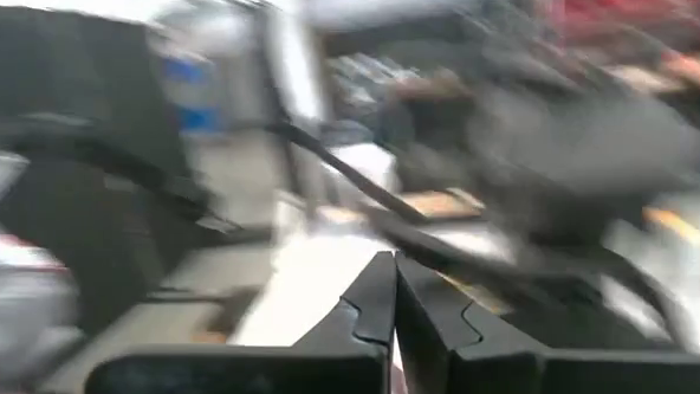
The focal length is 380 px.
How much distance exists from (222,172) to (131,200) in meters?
1.081

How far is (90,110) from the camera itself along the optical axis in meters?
2.223

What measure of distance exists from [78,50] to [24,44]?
290mm

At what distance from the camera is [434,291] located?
0.078m

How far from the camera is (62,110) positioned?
206.5 cm

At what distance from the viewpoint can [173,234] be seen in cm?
272.0

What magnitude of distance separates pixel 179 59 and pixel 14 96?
1.396 metres

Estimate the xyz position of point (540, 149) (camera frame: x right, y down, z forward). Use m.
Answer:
(0.075, -0.019, 0.149)

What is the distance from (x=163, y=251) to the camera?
2618mm

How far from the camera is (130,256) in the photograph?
7.749ft

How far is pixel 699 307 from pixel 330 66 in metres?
2.345

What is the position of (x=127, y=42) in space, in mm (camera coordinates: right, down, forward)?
(-1468, -1021, 2534)

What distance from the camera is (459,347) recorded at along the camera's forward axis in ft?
0.188

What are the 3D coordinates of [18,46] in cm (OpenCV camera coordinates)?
(-162.3, -73.6, 189.7)

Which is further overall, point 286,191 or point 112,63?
point 112,63

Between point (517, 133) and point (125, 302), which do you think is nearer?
point (517, 133)

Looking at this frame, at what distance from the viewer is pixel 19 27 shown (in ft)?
6.276

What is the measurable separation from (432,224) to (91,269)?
213.1 centimetres

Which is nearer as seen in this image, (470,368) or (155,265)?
(470,368)

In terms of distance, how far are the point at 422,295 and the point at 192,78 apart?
346.6 cm

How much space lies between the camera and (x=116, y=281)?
2.247m

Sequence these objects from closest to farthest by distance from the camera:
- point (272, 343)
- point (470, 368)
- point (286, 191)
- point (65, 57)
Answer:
point (470, 368)
point (272, 343)
point (286, 191)
point (65, 57)

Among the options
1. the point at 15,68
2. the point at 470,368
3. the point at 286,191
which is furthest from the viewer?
the point at 15,68
